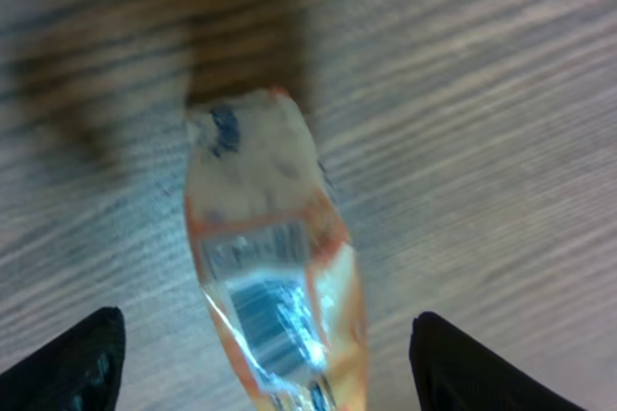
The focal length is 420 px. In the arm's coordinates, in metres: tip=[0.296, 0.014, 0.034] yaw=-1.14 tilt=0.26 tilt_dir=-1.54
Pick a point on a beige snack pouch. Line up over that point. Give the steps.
Beige snack pouch: pixel (273, 252)
Where the gripper would land: (270, 331)
Gap right in the picture ≈ 0.000 m
Gap up in the picture ≈ 0.028 m
Picture right, in the arm's axes = (cos(yaw), sin(yaw)) = (cos(-1.14), sin(-1.14)) = (0.418, -0.909)
Picture up, in the arm's axes = (-sin(yaw), cos(yaw)) = (0.909, 0.418)
Move = gap right · picture right + gap up · picture up = 0.000 · (0.418, -0.909) + 0.028 · (0.909, 0.418) = (0.025, 0.012) m
New position = tip + move = (0.296, 0.014) + (0.025, 0.012) = (0.321, 0.026) m
Length of the move = √(0.025² + 0.012²) = 0.028 m
Lined up to begin with (within 0.02 m)? 0.028 ≥ 0.02, so no
